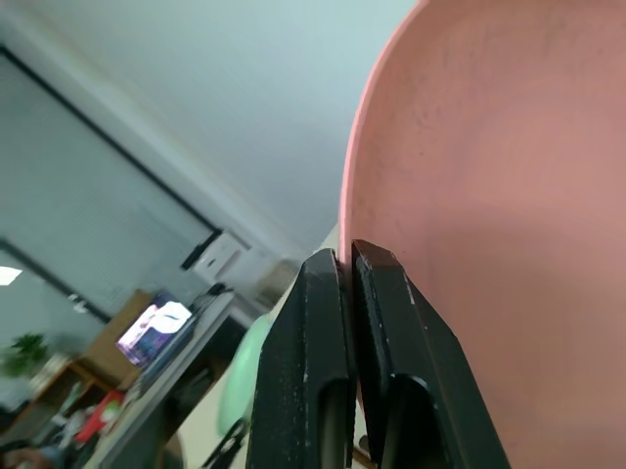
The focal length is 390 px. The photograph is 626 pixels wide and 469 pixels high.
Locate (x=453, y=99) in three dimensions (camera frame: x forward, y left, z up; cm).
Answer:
(12.5, -4.7, 4.4)

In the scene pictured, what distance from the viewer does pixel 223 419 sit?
1.984 feet

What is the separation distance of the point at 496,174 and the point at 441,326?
8.3 cm

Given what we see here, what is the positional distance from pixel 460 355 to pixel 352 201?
4.4 cm

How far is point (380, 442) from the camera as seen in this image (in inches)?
2.57

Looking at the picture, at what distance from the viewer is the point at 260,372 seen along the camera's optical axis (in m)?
0.062

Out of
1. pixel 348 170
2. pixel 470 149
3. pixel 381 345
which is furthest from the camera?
pixel 470 149

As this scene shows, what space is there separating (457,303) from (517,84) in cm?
8.5

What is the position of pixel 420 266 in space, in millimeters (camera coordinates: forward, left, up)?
(113, -33, -9)

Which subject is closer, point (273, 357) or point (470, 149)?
point (273, 357)

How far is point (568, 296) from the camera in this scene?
11.9cm

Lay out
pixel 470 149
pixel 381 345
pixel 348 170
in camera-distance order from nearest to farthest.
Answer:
pixel 381 345
pixel 348 170
pixel 470 149

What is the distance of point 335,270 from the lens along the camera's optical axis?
0.080 m

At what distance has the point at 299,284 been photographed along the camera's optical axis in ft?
0.249

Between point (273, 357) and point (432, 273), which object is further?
point (432, 273)

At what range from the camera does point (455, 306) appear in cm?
11.3

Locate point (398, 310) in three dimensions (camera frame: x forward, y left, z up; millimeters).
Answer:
(67, -16, -13)

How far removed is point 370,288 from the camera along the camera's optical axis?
7.4 centimetres

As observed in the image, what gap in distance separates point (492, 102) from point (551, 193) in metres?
0.038

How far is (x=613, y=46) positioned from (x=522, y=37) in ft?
0.124

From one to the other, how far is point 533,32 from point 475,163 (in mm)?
51

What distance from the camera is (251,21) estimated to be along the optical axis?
0.856 meters
